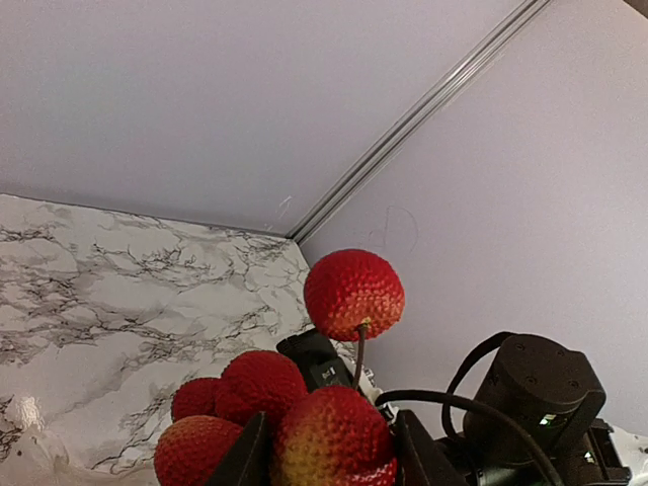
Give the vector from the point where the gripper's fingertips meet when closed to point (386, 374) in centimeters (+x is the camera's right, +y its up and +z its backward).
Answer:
(11.4, -20.4, -57.6)

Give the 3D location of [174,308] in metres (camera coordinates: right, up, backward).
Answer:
(-0.216, -0.081, -0.437)

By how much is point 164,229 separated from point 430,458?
0.548 m

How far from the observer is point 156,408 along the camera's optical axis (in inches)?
12.71

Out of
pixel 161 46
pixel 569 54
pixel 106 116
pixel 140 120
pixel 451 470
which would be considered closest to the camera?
pixel 451 470

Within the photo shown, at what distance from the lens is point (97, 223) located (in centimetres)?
42.0

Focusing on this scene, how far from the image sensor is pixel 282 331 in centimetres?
56.5

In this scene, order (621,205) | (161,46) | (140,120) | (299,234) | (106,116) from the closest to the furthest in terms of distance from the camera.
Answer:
(161,46) < (106,116) < (140,120) < (621,205) < (299,234)

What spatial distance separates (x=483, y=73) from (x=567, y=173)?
273mm

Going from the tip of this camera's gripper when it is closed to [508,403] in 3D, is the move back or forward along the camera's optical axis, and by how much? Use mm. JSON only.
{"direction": "forward", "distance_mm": 49}

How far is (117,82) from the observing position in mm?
330

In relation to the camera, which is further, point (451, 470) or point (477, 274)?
point (477, 274)

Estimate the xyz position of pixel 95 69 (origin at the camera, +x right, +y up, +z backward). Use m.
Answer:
(-0.277, 0.213, -0.299)

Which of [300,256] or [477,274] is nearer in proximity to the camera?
[477,274]

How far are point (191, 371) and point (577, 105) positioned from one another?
2.535 feet

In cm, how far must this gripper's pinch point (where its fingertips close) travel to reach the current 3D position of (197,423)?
4.0

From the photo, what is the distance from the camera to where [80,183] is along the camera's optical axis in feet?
1.323

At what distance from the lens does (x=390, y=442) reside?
7.7 centimetres

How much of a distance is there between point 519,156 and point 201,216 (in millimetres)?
608

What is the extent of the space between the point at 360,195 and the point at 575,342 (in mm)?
530

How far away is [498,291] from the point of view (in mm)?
563

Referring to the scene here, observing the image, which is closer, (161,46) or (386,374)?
(161,46)

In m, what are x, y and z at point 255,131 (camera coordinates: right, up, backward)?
(-0.121, 0.192, -0.521)

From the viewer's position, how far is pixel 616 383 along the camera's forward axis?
16.23 inches

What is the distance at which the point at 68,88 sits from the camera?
294 mm

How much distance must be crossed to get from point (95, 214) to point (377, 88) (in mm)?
519

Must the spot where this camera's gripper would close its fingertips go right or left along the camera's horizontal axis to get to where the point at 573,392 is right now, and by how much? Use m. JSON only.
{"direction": "right", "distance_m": 0.120}
